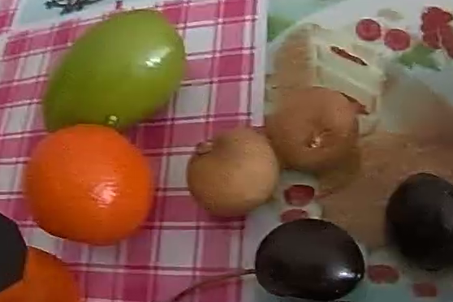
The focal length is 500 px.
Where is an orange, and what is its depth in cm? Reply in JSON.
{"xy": [87, 183], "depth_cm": 13.4}
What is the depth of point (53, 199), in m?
0.14
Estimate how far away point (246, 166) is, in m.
0.14
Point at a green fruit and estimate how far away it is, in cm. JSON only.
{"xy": [123, 70], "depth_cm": 14.9}
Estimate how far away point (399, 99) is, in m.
0.16
